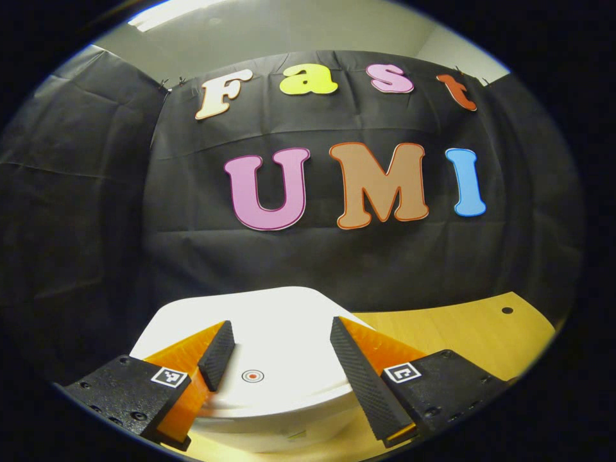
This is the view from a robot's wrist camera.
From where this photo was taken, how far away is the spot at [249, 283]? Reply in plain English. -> From the viewpoint of this photo, the spot at [249, 283] is 27.3 in away.
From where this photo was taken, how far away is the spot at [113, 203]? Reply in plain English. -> From the viewpoint of this photo, the spot at [113, 203] is 18.5 in away.
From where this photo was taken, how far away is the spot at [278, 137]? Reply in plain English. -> From the viewpoint of this photo, the spot at [278, 137] is 24.4 in away.
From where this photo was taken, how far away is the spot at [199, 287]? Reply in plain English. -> From the viewpoint of this photo, the spot at [199, 287] is 28.0 in away.
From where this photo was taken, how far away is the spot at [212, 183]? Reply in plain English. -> From the viewpoint of this photo, the spot at [212, 183] is 26.3 in away.
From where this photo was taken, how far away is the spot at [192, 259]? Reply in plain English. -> From the viewpoint of this photo, the spot at [192, 259] is 27.4 in away.
